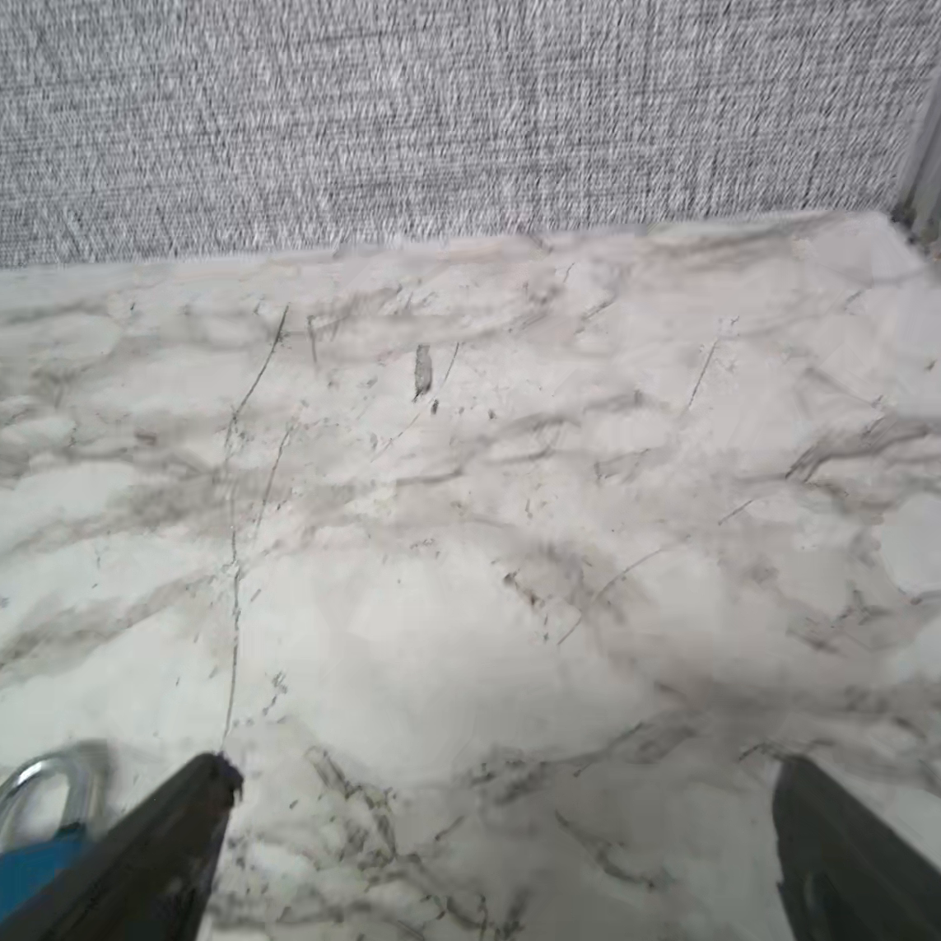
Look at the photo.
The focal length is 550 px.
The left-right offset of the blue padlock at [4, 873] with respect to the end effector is 5 inches to the left.
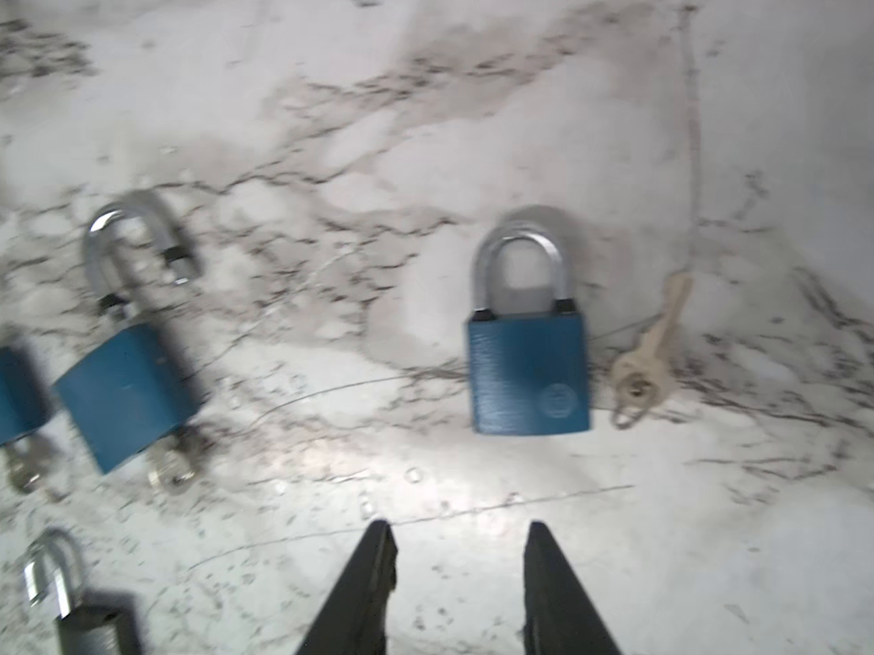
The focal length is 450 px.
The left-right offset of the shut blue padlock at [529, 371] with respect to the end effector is 1 inch to the right.
